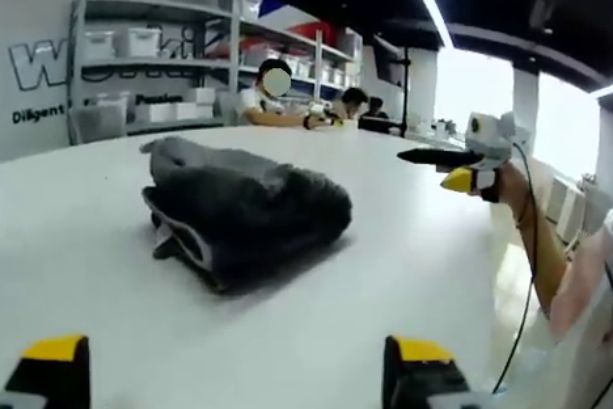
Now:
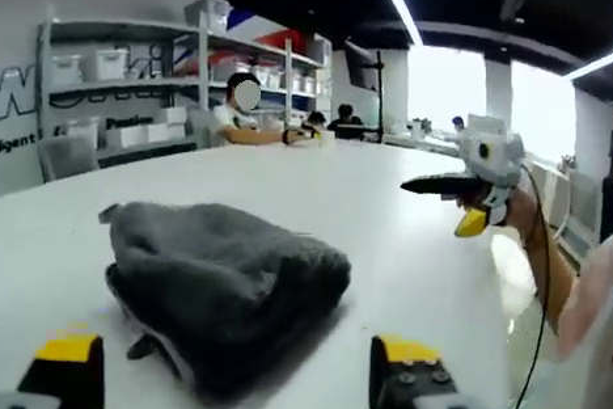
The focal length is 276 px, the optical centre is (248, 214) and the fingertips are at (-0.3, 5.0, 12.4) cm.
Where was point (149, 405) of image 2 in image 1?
[169, 291]
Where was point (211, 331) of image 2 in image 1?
[230, 208]
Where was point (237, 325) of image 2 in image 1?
[252, 204]
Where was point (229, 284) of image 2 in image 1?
[248, 175]
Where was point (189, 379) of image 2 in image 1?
[208, 257]
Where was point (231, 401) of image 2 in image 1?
[241, 291]
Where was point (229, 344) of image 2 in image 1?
[244, 224]
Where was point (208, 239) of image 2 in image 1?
[233, 161]
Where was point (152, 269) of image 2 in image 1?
[186, 175]
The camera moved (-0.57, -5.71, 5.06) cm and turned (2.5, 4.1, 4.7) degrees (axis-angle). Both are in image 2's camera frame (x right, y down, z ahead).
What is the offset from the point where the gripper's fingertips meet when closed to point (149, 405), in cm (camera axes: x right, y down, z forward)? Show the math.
Same point in image 1: (169, 291)
Lens distortion: too large to triangulate
Depth ≈ 14.9 cm
Right of the camera ≈ -6.9 cm
Down from the camera ≈ 13.3 cm
From the fingertips = (right, down, depth) - fingertips = (-6.9, 13.3, 14.9) - (-0.3, 5.0, 12.4) = (-6.6, 8.3, 2.5) cm
Is that point where the fingertips would close? no
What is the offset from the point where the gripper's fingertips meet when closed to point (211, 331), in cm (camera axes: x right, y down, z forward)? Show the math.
Same point in image 1: (230, 208)
Lens distortion: small
Without the rotation = (230, 208) rotated by (-2.5, -4.1, -4.7) degrees = (210, 222)
Parallax in y = 222 - 331 = -109 px
Pixels from centre = 222 - 214 = 8 px
Depth = (focal length × move down - pixels from centre × move ahead) / parallax = (276 × (-5.71) - 8 × 5.06) / (-109) = (-1575.96 - 40.48) / (-109) = -1616.44 / (-109) = 14.8 cm
Right of the camera ≈ -2.1 cm
Down from the camera ≈ 6.8 cm
From the fingertips = (right, down, depth) - fingertips = (-2.1, 6.8, 14.8) - (-0.3, 5.0, 12.4) = (-1.8, 1.8, 2.4) cm
Is that point where the fingertips would close? no
